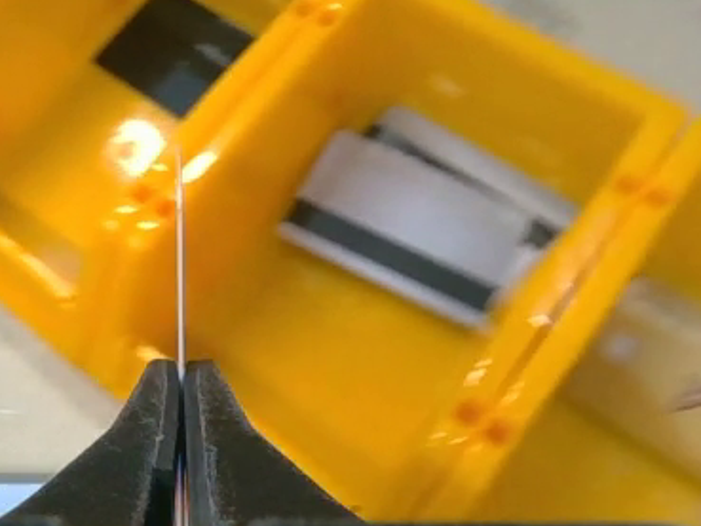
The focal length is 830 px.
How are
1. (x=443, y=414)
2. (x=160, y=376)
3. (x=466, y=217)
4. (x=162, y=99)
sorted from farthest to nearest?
(x=162, y=99) → (x=466, y=217) → (x=443, y=414) → (x=160, y=376)

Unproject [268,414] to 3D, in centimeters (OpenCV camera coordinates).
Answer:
(-3.2, 5.8, 31.2)

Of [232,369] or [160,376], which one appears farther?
[232,369]

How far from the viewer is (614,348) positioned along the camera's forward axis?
320 millimetres

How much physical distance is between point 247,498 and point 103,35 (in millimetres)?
328

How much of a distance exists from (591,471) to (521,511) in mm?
29

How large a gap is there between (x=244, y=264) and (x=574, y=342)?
13.2 cm

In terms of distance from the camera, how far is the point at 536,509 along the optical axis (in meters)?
0.306

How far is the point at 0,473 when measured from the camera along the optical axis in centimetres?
30.2

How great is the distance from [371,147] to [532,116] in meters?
0.064

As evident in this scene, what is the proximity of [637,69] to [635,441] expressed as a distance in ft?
0.522

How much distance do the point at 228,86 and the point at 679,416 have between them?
0.196 meters

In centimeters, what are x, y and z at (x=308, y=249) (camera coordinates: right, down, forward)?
(-1.8, -0.5, 33.6)

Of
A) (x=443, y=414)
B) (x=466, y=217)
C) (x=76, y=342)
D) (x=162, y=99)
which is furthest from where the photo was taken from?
(x=162, y=99)

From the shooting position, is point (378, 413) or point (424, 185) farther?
point (424, 185)

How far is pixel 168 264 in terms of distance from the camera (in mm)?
269

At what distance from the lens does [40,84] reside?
1.136ft

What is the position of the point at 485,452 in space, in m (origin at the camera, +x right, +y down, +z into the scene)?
(0.036, 0.052, 0.235)

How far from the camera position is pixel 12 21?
1.018 feet

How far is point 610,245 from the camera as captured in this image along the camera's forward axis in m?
0.261

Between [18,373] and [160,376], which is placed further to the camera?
[18,373]

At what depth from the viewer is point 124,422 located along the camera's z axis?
10.5cm

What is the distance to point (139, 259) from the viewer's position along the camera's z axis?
255mm
